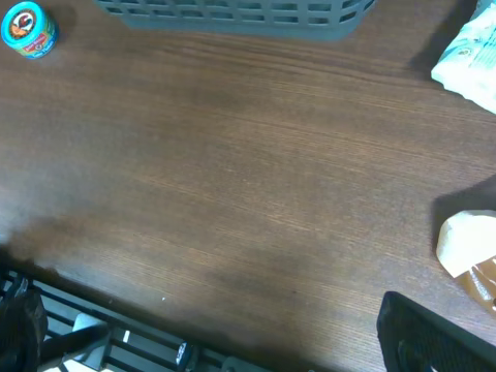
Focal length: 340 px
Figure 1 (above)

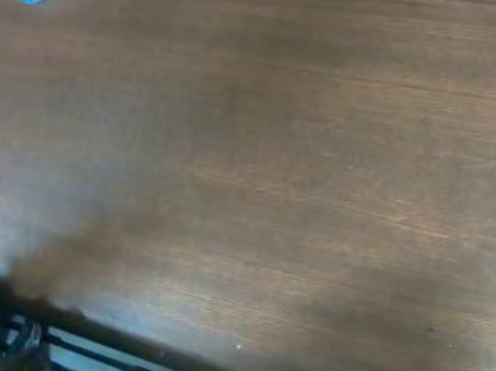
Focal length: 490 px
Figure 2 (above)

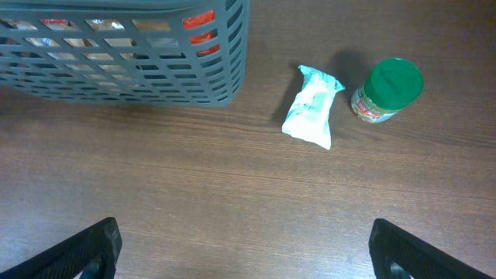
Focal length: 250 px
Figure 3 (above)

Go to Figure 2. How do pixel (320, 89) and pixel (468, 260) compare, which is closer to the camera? pixel (468, 260)
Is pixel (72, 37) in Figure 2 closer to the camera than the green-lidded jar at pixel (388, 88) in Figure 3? no
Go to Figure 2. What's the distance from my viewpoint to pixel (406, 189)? around 35.5 cm
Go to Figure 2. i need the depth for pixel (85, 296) around 44.7 cm
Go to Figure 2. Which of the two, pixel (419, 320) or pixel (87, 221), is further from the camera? pixel (87, 221)
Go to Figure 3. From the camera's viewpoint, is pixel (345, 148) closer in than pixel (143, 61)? no
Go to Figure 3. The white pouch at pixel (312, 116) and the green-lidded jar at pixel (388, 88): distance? around 10.3 cm
